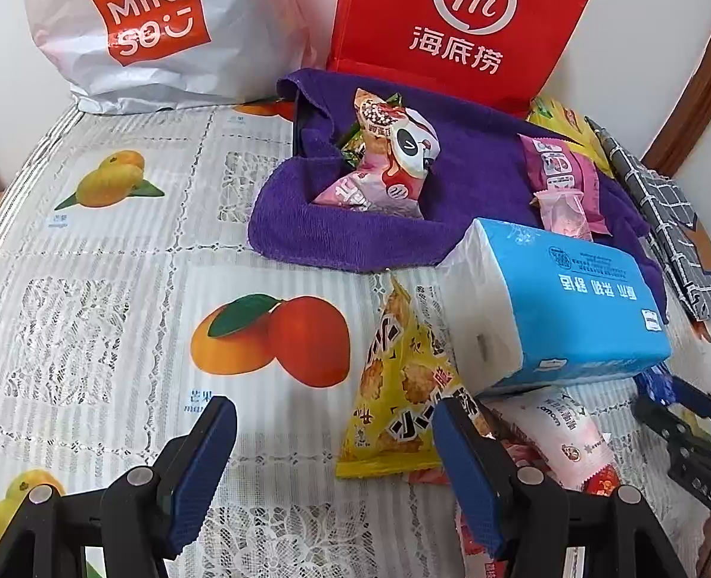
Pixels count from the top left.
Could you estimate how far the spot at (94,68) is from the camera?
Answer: 8.7 in
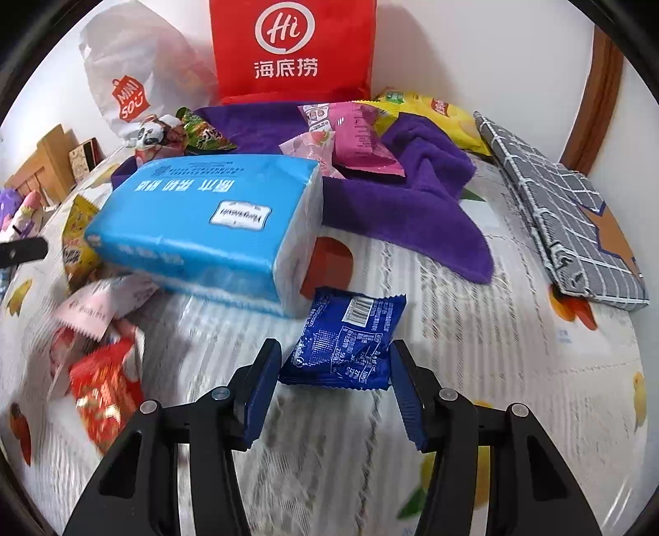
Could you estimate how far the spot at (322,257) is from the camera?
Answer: 6.7 in
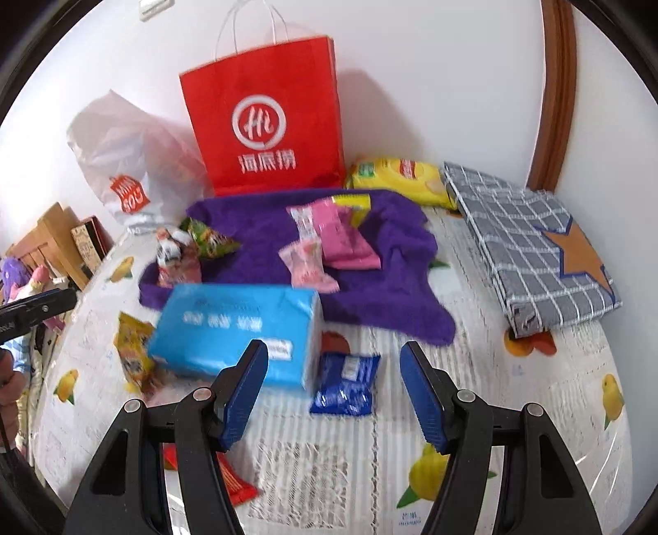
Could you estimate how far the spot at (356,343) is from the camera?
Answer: 9.5 in
